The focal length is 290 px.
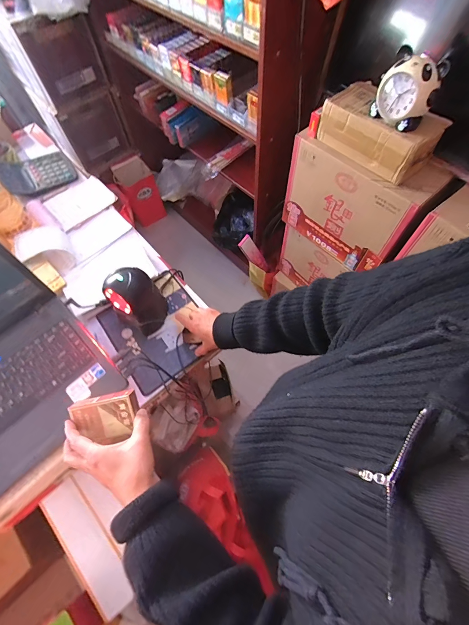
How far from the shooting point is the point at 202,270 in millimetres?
2007

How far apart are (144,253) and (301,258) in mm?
630

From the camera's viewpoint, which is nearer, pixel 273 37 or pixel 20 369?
pixel 20 369

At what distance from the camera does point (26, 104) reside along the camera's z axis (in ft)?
5.923

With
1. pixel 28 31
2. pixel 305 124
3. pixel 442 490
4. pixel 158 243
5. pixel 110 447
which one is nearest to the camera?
pixel 442 490

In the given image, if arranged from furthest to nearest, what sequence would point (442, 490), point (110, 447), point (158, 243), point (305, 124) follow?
point (158, 243)
point (305, 124)
point (110, 447)
point (442, 490)

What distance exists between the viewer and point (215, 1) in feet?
2.517

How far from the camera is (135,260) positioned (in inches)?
29.85

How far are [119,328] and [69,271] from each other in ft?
0.786

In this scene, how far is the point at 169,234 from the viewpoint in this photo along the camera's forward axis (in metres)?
2.026

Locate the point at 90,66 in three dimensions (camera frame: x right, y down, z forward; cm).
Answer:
(-68.6, -117.3, 139.3)

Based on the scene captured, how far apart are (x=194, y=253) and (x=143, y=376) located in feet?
4.990

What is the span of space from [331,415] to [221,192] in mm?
1821

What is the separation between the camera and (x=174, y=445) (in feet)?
3.289

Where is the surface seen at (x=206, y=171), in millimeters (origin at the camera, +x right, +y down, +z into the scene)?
(-119, -597, 1241)

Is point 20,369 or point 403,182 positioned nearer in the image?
point 20,369

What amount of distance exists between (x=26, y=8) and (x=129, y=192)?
0.783 metres

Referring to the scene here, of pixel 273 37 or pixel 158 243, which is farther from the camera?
pixel 158 243

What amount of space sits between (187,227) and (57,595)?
6.116ft

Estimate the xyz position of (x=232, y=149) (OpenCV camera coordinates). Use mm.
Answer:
(-9, -714, 1280)

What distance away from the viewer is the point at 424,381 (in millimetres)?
193

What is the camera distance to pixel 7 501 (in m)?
0.495

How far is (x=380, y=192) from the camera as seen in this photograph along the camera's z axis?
70.1cm
